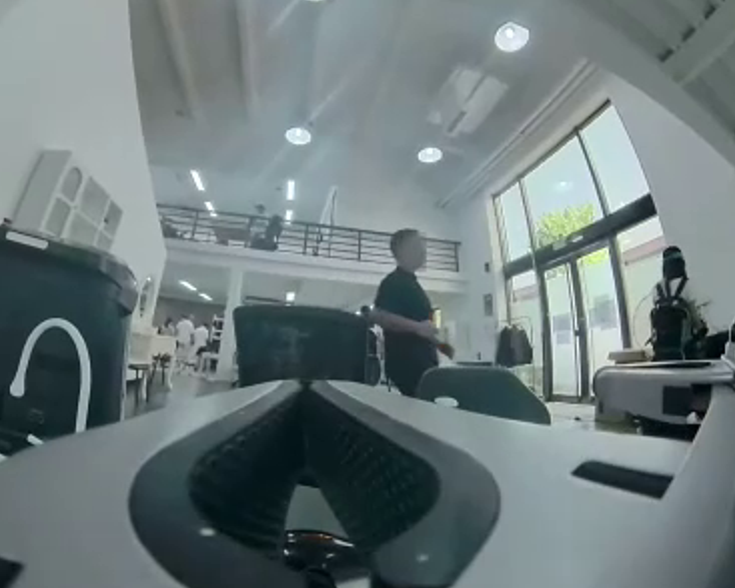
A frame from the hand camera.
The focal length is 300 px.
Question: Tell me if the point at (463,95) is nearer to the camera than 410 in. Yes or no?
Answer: yes

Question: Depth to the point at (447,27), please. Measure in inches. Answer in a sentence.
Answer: The depth of the point at (447,27) is 138.7 in.

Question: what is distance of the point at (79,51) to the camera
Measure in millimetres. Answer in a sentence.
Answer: The point at (79,51) is at a depth of 1098 mm.

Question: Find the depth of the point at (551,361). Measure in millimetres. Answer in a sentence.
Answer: The point at (551,361) is at a depth of 5138 mm.

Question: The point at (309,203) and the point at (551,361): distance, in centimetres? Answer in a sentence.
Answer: In the real scene, the point at (309,203) and the point at (551,361) are separated by 632.5 cm, point to point.

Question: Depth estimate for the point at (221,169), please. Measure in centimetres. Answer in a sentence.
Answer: The point at (221,169) sits 616.3 cm from the camera.

